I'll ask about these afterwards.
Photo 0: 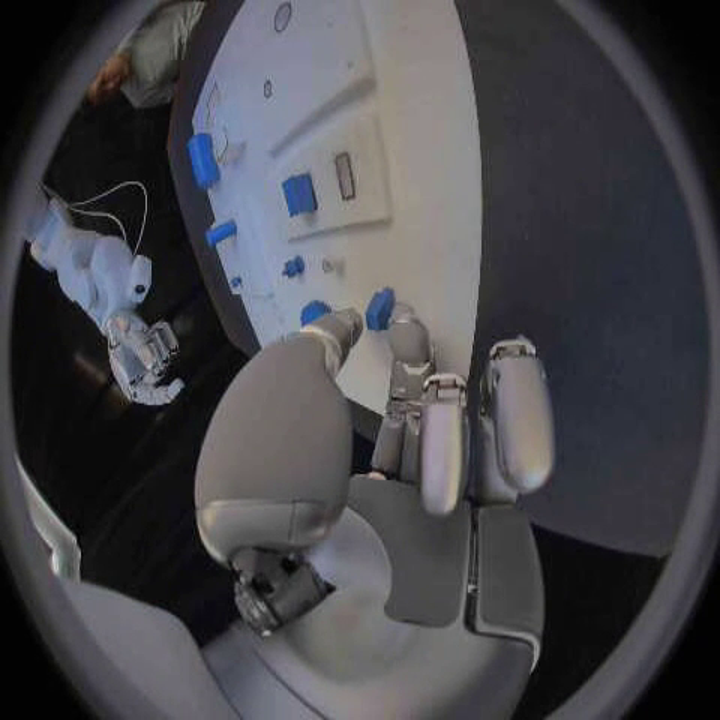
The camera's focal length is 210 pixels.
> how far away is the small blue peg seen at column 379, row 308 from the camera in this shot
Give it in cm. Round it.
14cm
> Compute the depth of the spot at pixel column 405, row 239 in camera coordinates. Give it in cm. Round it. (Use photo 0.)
12cm
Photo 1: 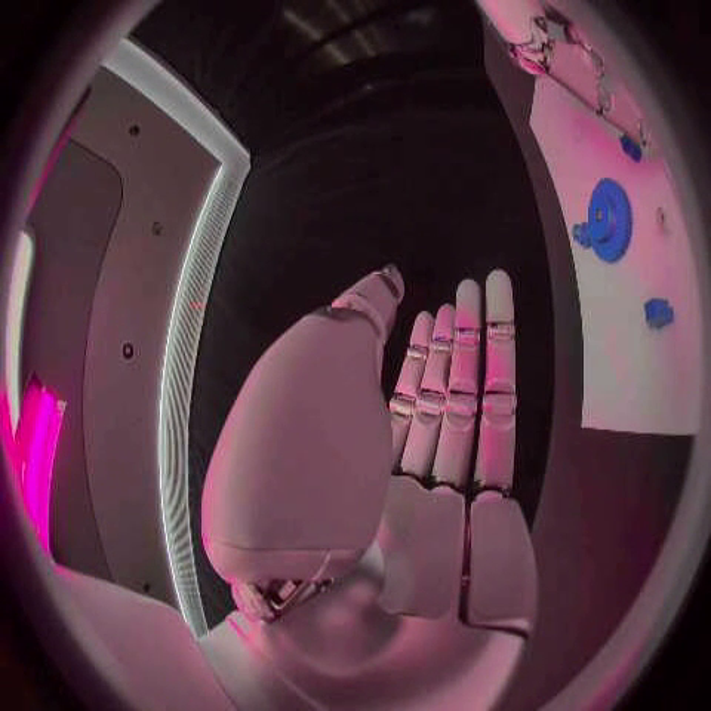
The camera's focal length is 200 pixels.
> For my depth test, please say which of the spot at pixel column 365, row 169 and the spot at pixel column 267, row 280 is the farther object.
the spot at pixel column 267, row 280
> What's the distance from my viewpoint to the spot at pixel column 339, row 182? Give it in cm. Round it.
72cm
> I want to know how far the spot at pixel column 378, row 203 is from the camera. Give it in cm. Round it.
63cm
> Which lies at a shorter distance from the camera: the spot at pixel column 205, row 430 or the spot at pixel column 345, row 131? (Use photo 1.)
the spot at pixel column 345, row 131
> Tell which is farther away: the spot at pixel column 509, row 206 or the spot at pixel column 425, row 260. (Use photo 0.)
the spot at pixel column 425, row 260
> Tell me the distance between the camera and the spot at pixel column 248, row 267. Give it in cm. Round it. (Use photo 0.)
25cm
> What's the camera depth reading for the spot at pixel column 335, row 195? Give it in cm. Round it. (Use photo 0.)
12cm
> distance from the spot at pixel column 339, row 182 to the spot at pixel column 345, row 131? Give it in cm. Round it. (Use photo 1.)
33cm
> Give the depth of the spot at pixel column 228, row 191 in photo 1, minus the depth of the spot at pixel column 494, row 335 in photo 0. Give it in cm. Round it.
94cm
